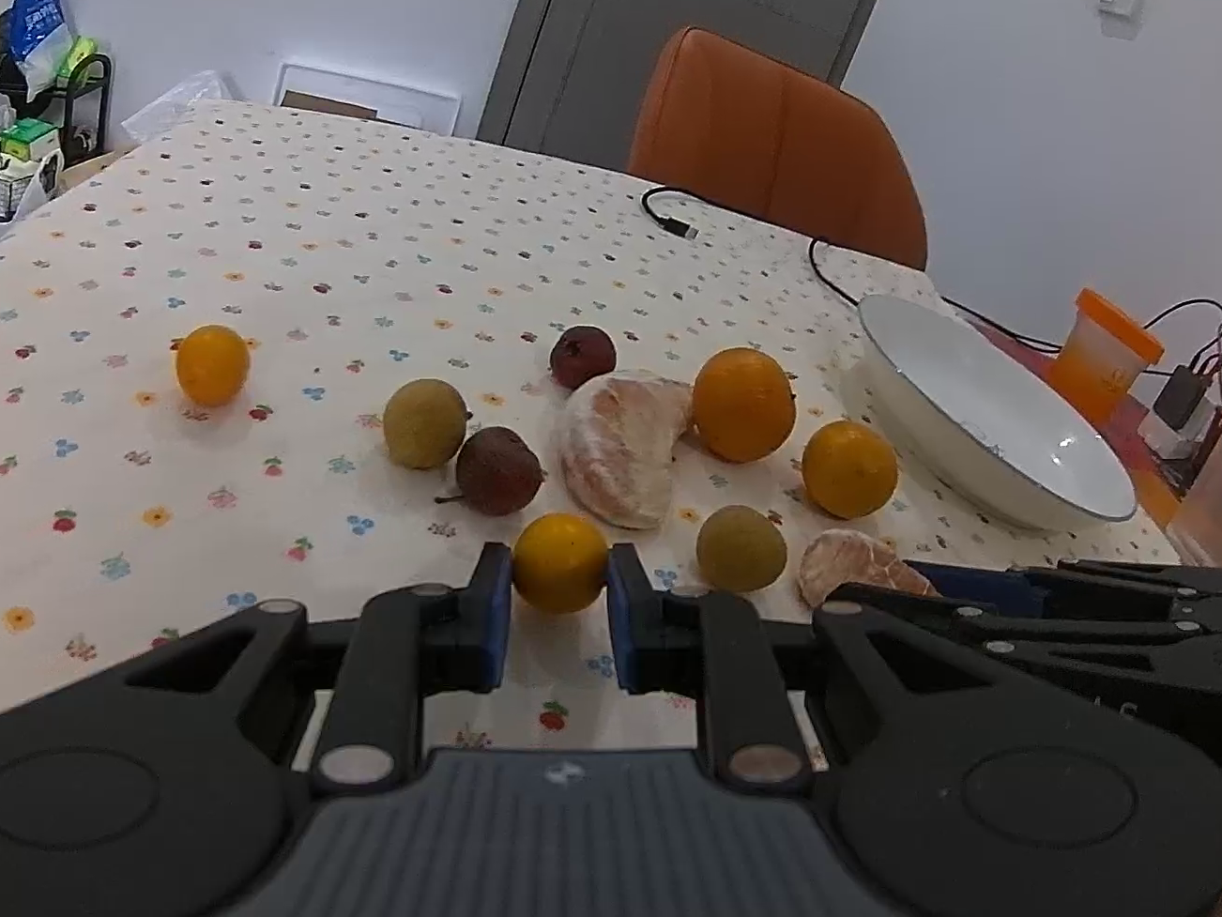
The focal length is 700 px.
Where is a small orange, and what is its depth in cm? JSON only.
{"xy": [561, 562], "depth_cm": 14.9}
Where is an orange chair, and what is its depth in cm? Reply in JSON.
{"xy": [768, 145], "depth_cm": 77.4}
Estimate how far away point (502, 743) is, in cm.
14.2
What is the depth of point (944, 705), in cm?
6.4
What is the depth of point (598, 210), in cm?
47.8
